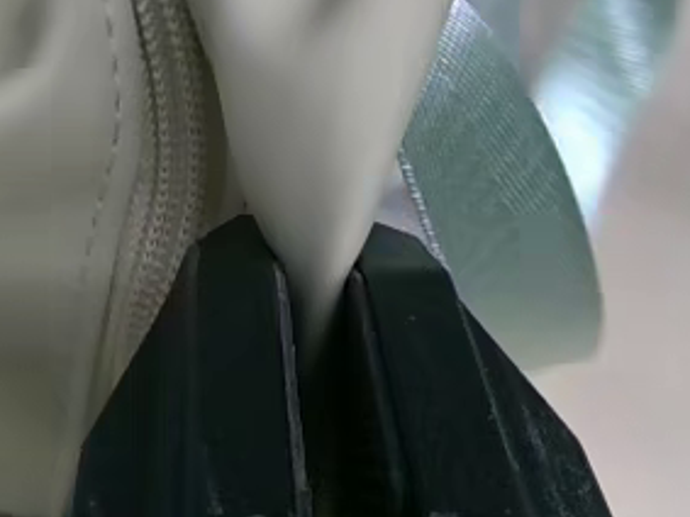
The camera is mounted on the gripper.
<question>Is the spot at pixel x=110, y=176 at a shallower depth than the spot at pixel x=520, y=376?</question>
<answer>No.</answer>
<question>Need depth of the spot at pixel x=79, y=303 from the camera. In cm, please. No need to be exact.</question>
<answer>10 centimetres.</answer>
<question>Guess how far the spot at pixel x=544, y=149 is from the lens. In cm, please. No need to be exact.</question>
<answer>13 centimetres.</answer>
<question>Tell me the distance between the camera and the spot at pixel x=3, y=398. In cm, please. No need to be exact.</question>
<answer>11 centimetres.</answer>
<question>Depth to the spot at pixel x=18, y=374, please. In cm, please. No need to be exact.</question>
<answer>10 centimetres.</answer>
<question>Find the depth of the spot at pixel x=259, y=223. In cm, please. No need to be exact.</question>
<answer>8 centimetres.</answer>
